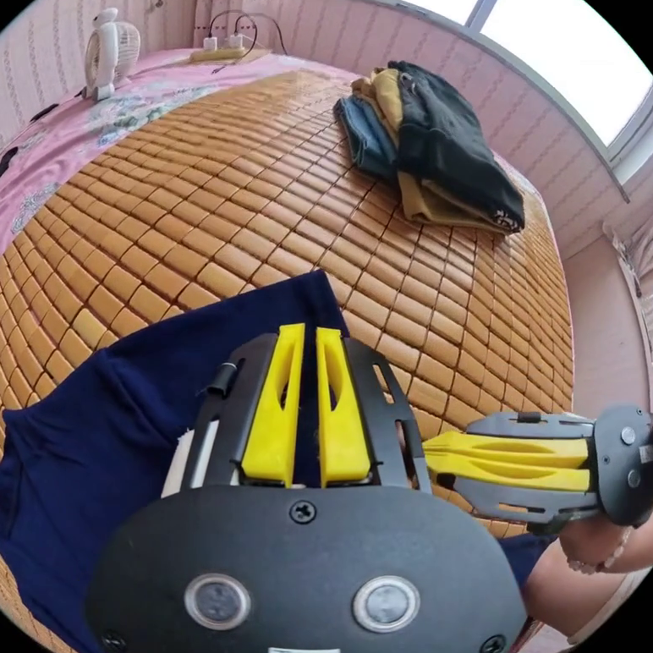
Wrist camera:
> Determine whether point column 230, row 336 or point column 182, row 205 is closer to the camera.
point column 230, row 336
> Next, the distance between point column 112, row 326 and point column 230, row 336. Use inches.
5
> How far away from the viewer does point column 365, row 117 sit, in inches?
11
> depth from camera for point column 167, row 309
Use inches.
7
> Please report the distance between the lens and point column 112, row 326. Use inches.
6
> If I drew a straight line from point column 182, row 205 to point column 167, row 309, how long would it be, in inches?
5
